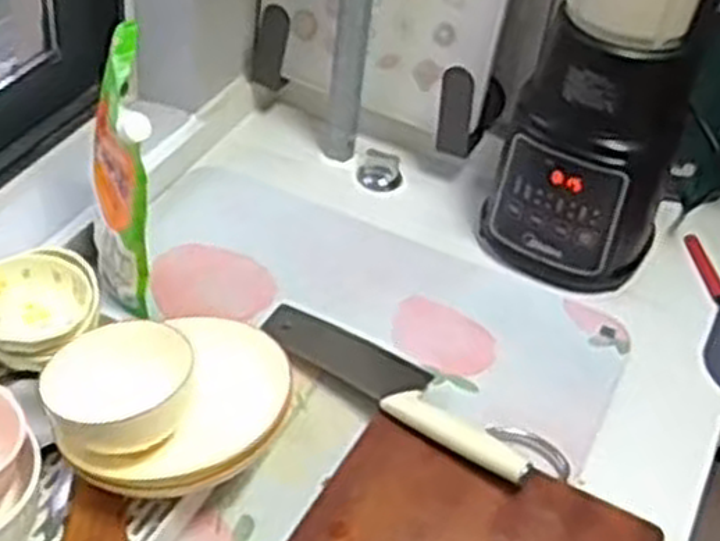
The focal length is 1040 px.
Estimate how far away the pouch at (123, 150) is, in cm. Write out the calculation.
Opposite edges: (121, 21), (121, 308)
Physical size: about 24.7 cm
Size in pixels = 308 - 21 = 287 px
Depth = focal length * physical size / size in pixels = 1040 * 24.7 / 287 = 89.5 cm
